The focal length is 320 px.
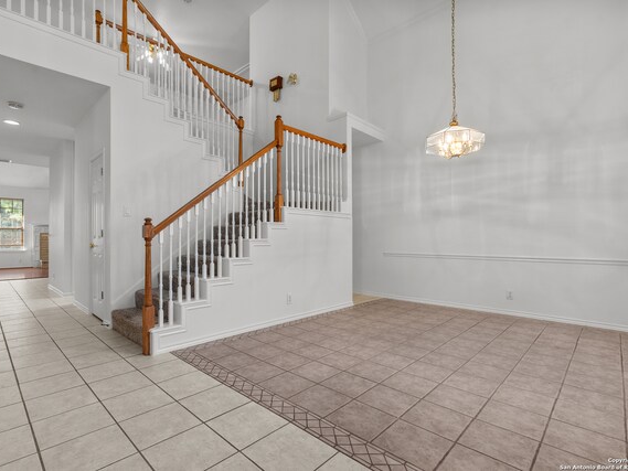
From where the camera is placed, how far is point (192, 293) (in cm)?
355

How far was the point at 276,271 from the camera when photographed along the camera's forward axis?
4.11 metres

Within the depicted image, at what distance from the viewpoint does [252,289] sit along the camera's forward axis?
12.5 feet

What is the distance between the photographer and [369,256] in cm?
620

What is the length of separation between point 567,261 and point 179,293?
487cm

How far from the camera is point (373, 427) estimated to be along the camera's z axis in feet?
6.26

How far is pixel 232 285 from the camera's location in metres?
3.60

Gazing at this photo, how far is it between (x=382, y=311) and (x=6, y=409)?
4221 mm

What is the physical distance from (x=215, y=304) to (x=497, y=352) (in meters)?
2.93

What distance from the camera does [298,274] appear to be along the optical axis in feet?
14.5

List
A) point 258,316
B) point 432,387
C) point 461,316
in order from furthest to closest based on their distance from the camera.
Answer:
1. point 461,316
2. point 258,316
3. point 432,387

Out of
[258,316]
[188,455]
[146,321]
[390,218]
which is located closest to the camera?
[188,455]

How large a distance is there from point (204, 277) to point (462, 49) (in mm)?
5220

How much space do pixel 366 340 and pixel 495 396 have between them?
4.59ft

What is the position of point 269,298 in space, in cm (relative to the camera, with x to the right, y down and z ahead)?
(-57, 80, 403)

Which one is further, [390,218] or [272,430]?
[390,218]

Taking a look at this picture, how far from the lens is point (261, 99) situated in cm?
642

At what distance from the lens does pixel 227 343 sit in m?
3.32

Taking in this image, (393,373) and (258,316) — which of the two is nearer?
(393,373)

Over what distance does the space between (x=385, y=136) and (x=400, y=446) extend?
5254 millimetres

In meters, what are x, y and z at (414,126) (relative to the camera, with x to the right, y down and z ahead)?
(1.74, -1.91, 5.64)

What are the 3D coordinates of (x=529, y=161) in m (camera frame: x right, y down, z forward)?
(3.01, -1.04, 4.60)

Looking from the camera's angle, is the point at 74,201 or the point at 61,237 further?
the point at 61,237
